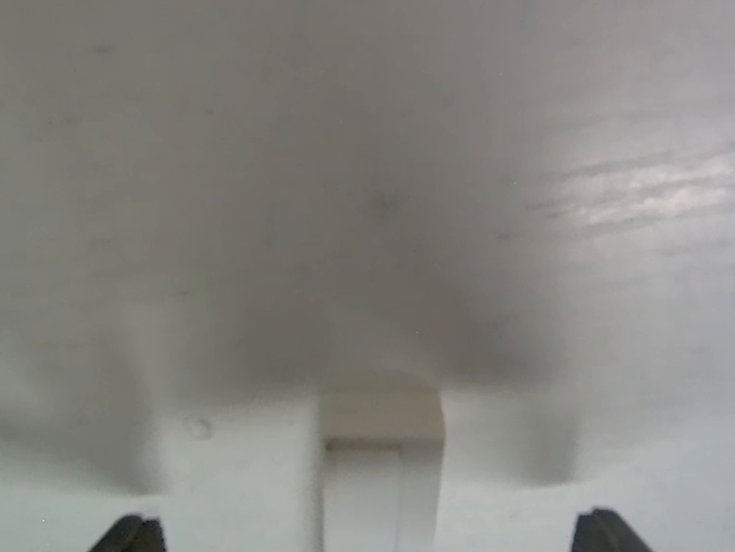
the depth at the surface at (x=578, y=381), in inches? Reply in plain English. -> The distance between the lens and the surface at (x=578, y=381) is 3.8 in.
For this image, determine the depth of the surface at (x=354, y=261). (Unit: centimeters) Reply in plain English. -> Relative to the camera, the surface at (x=354, y=261) sits at a depth of 8.4 cm.
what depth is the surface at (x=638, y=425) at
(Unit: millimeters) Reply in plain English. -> In this image, the depth of the surface at (x=638, y=425) is roughly 100 mm.
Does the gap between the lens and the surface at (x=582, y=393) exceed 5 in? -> no
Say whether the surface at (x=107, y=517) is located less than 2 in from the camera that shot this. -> no
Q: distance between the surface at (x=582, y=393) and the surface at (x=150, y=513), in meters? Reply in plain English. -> The segment joining the surface at (x=582, y=393) and the surface at (x=150, y=513) has a length of 0.074 m.
